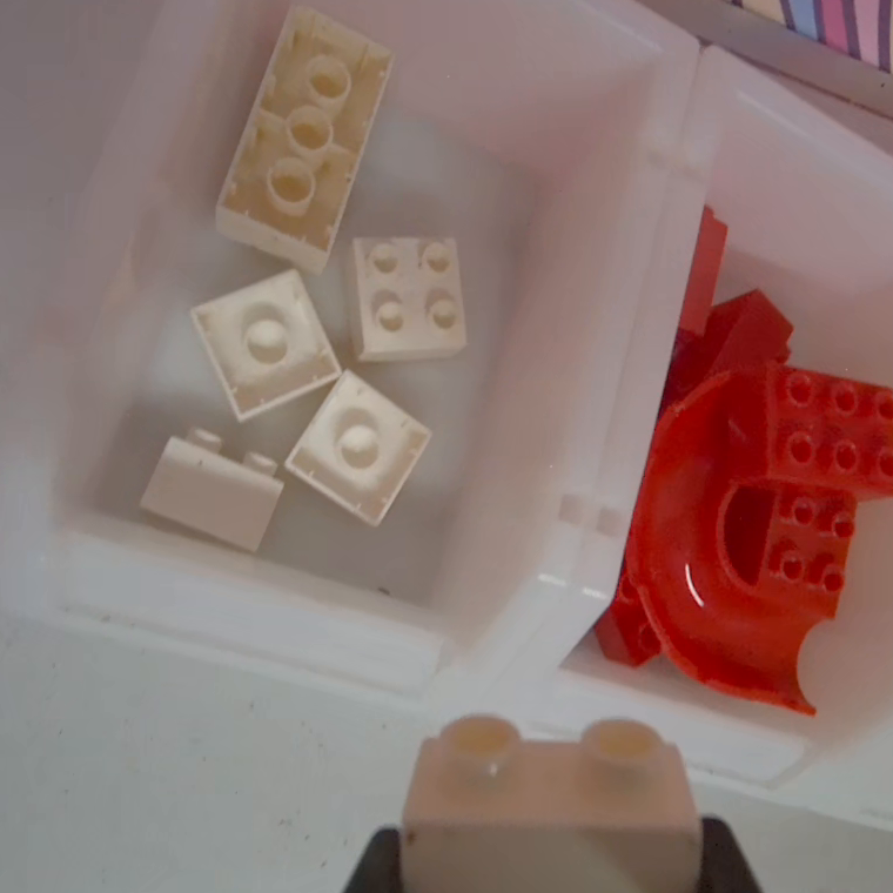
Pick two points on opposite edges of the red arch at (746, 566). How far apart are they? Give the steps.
Physical size ≈ 9.4 cm
Endpoints: (713, 688), (801, 370)
Size in the image = √((801 - 713)² + (688 - 370)²) = 330 px
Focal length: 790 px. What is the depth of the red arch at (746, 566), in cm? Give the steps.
Distance from the camera = focal length · physical size / size in the image = 790 · 9.4 / 330 = 22.5 cm
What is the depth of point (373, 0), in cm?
21.7
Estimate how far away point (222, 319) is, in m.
0.22
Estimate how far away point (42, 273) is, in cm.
22.0
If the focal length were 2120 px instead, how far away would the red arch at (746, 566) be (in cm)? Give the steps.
Distance from the camera = focal length · physical size / size in the image = 2120 · 9.4 / 330 = 60.4 cm
